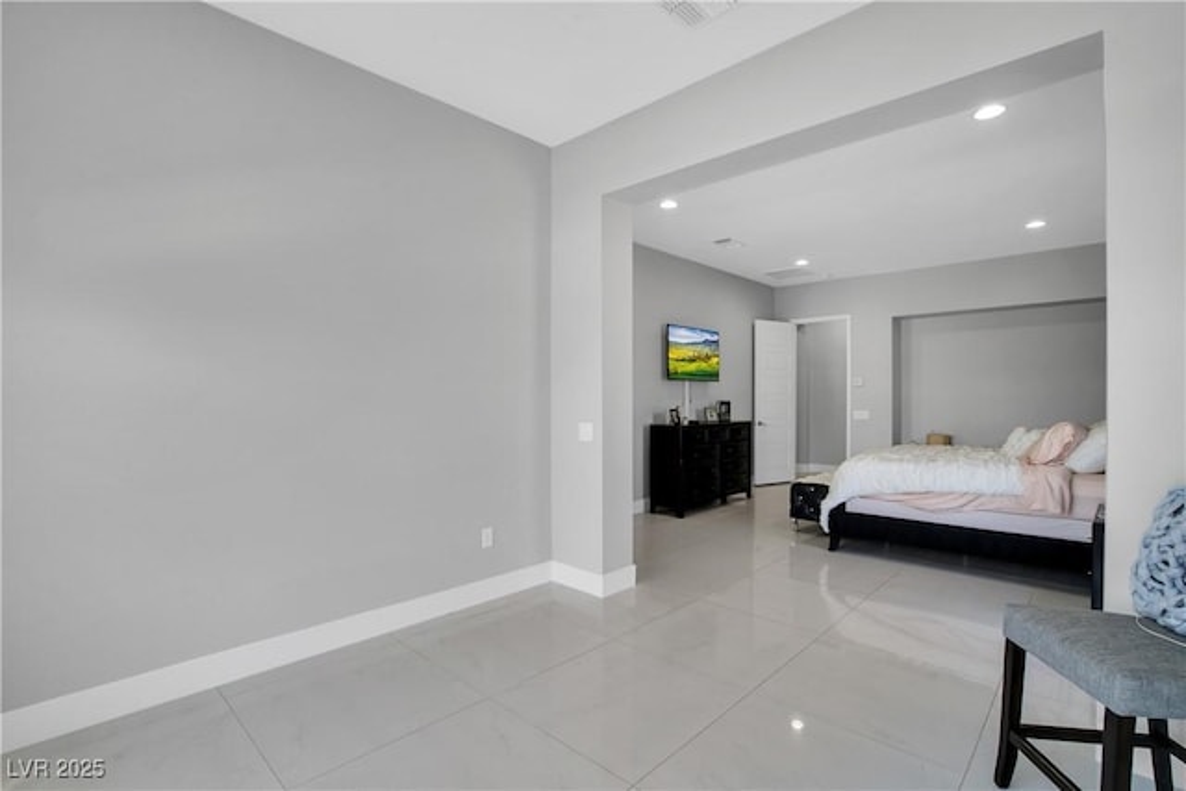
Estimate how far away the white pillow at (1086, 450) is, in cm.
386.1
